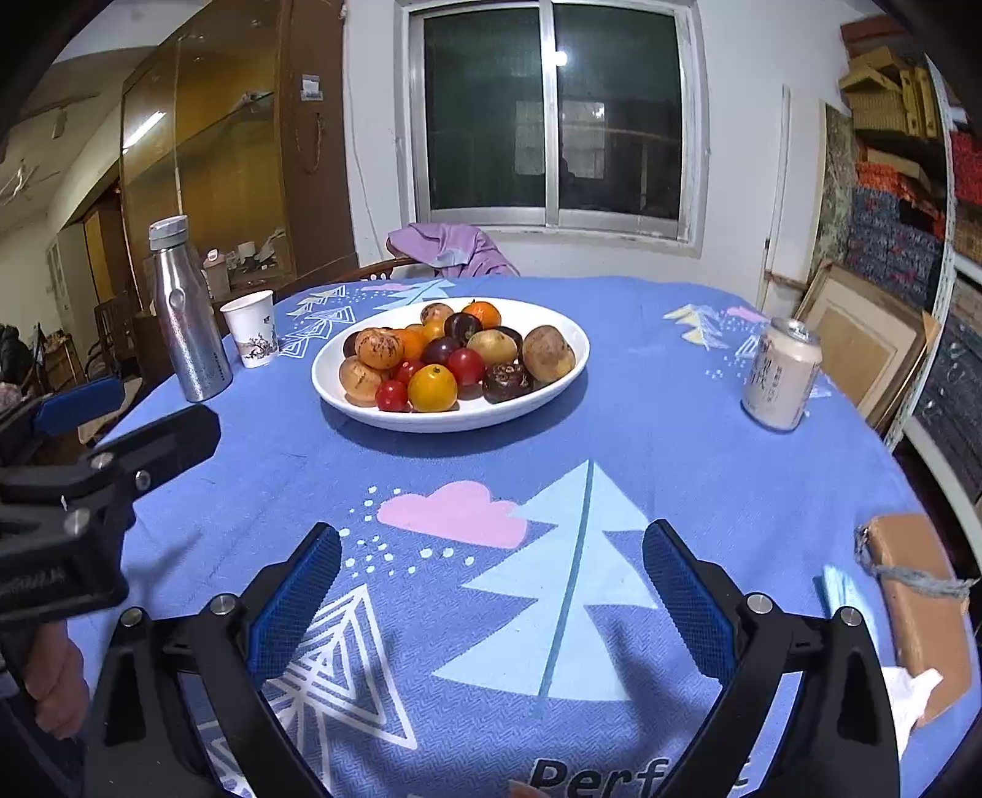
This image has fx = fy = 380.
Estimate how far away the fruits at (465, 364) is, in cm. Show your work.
True size ≈ 3.2 cm
Opposite edges: (456, 349), (478, 383)
Size in pixels = sqrt((478 - 456)^2 + (383 - 349)^2) = 40 px
Distance = focal length * true size / size in pixels = 380 * 3.2 / 40 = 30.4 cm
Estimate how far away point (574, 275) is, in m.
1.353
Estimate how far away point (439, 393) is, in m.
0.274
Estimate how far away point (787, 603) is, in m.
0.146
